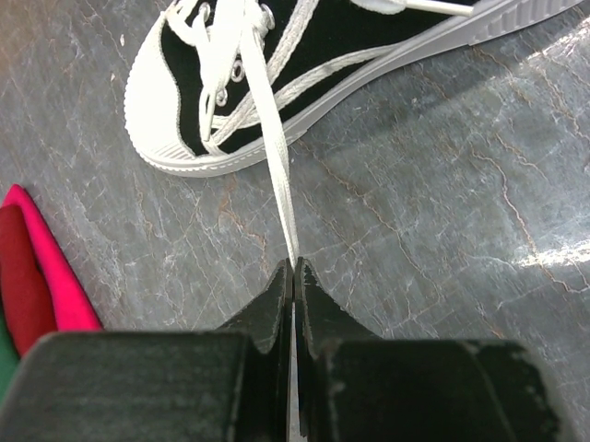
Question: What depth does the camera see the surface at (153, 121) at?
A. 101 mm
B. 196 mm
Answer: B.

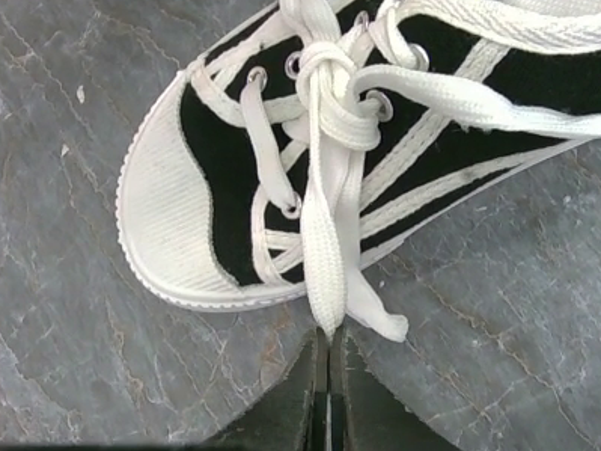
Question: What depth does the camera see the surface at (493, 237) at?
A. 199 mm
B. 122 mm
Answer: A.

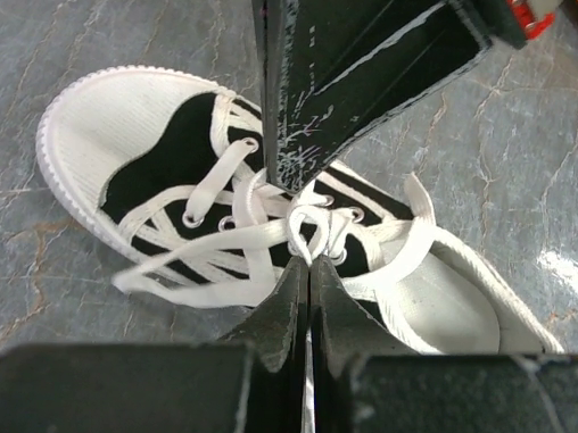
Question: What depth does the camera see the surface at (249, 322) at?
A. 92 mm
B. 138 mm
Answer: A.

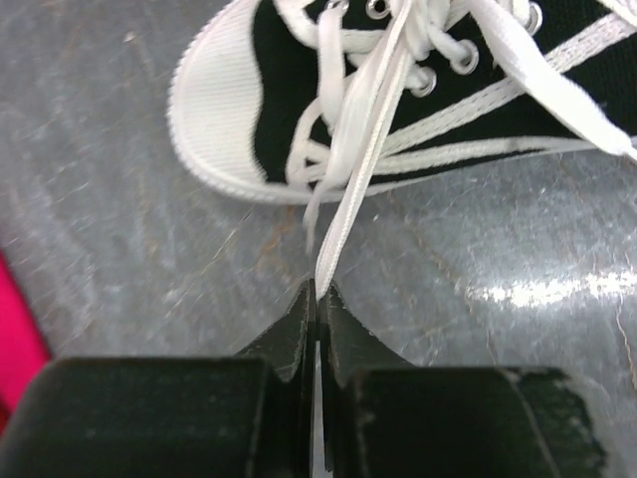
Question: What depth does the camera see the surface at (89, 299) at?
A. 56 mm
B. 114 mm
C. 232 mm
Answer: C.

